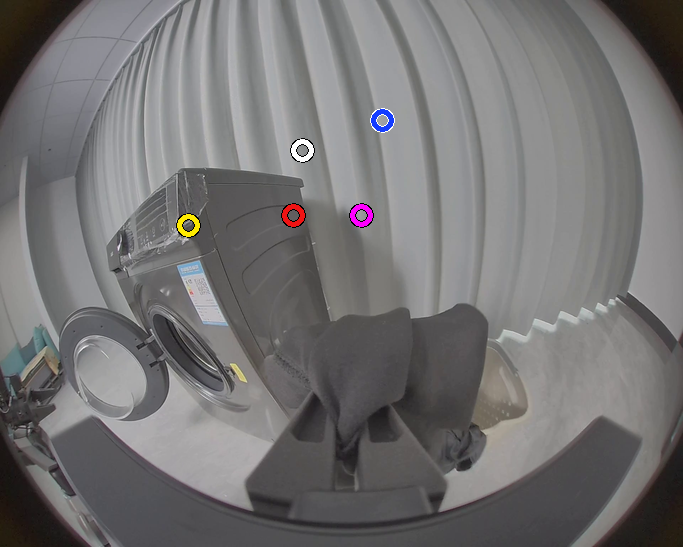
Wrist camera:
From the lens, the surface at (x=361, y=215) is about 25.7 inches away.
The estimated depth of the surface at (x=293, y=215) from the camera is 19.0 inches.
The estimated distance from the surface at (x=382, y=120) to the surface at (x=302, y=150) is 12.8 inches.
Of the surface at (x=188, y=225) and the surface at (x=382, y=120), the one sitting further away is the surface at (x=382, y=120).
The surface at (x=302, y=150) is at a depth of 23.7 inches.
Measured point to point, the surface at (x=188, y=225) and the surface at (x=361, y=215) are 21.7 inches apart.
